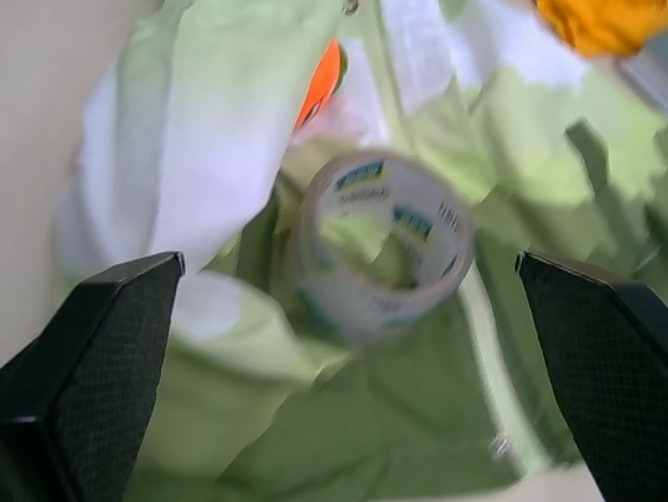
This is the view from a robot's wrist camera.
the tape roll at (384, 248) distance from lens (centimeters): 26
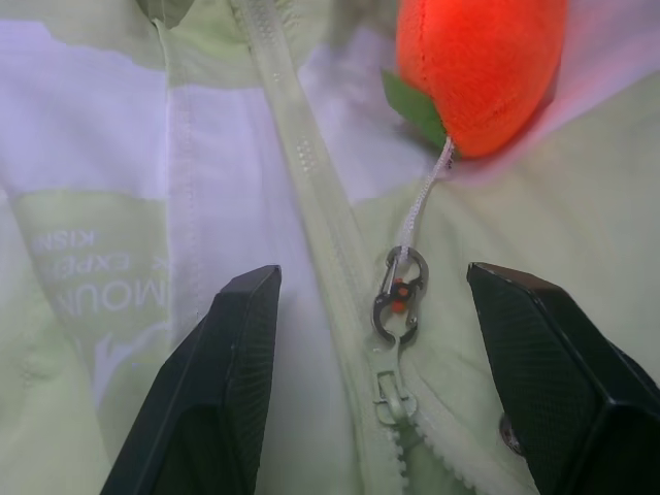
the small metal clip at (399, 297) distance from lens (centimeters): 11
